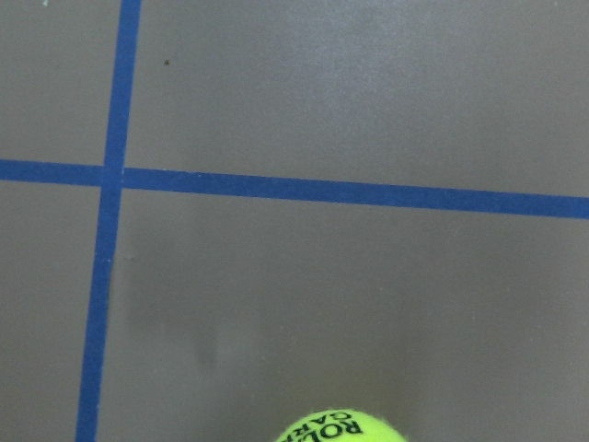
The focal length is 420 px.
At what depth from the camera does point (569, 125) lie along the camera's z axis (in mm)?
200

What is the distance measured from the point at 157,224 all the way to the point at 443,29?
0.544 feet

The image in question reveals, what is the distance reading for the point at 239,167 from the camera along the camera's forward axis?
0.669 feet

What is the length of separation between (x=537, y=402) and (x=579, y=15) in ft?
0.605

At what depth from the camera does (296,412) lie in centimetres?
19.8

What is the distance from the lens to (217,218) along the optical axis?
20.3 centimetres

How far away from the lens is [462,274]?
0.653 feet

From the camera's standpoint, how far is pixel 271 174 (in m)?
0.203

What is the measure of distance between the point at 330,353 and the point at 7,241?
0.165 m

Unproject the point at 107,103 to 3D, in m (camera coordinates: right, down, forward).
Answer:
(-0.092, -0.057, 0.207)

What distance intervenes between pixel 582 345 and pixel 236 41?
0.217 m

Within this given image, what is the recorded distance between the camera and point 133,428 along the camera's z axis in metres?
0.200

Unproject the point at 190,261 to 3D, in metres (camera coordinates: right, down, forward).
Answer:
(-0.050, 0.020, 0.203)

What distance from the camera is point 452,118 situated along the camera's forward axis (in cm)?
20.2

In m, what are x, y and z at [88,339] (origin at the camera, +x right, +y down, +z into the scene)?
(-0.098, 0.057, 0.203)

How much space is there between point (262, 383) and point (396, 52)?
0.558 ft

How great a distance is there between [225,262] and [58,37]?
13.9 centimetres

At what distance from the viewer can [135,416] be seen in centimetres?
20.1
